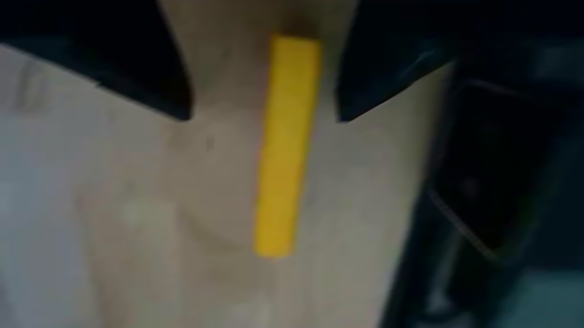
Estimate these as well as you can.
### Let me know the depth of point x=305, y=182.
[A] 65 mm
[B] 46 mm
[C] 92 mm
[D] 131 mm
D

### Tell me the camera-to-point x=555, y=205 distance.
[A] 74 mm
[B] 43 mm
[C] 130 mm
A

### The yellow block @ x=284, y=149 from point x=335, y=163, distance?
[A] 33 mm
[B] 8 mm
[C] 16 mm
A

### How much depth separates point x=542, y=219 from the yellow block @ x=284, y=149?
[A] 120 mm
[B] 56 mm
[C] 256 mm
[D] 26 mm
D

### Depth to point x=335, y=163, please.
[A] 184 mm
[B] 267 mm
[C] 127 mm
C

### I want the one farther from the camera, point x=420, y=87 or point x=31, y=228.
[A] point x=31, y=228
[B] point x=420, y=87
A

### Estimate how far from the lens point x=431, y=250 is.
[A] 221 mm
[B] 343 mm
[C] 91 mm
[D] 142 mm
D

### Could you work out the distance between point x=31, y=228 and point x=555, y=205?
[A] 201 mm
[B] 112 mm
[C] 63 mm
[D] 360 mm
A

